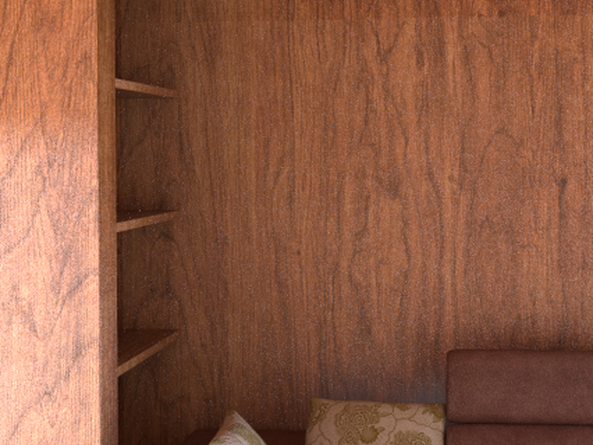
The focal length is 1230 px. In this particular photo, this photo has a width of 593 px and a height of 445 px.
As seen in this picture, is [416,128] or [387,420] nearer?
[387,420]

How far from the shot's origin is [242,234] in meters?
3.90

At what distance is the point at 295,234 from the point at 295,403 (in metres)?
0.53

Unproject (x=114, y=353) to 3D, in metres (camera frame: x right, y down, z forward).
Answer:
(-0.47, 0.34, 3.24)

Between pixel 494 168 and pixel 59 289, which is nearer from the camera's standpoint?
pixel 59 289

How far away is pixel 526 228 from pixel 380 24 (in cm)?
78

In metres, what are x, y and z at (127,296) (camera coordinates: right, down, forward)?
(-0.54, 0.24, 3.97)

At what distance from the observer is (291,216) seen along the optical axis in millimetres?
3875

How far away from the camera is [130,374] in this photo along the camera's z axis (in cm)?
398

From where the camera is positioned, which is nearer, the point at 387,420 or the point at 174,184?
the point at 387,420

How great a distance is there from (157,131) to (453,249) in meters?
1.00

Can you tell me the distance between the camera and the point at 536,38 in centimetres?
373

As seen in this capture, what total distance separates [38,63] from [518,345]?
1693 mm

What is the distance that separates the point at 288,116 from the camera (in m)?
3.86

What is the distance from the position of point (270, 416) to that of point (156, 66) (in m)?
1.16

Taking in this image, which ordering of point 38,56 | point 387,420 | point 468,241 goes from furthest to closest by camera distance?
point 468,241
point 387,420
point 38,56

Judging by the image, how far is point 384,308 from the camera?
152 inches

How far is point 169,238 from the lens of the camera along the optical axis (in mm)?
3938

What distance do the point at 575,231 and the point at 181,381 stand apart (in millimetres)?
1322

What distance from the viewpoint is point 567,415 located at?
3.54 m

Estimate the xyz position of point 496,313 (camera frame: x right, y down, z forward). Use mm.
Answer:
(615, 280, 3801)

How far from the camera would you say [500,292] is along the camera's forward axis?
3796mm

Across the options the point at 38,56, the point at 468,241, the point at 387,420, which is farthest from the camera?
the point at 468,241
